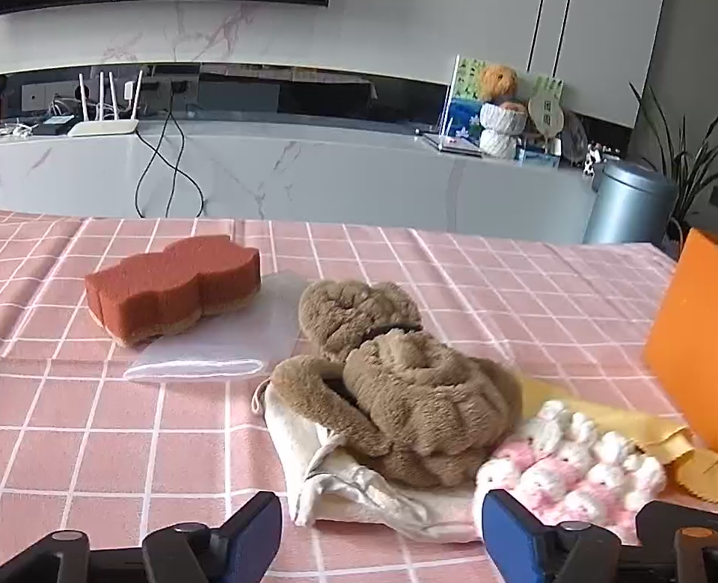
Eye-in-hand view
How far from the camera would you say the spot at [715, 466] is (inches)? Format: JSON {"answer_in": 11.2}
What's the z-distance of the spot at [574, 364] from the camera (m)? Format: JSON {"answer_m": 0.388}
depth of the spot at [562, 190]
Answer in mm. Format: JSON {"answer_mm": 1657}
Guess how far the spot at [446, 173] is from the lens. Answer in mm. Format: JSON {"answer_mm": 1581}
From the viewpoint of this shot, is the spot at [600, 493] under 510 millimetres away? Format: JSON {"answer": true}
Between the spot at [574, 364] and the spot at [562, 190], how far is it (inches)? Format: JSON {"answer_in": 55.4}
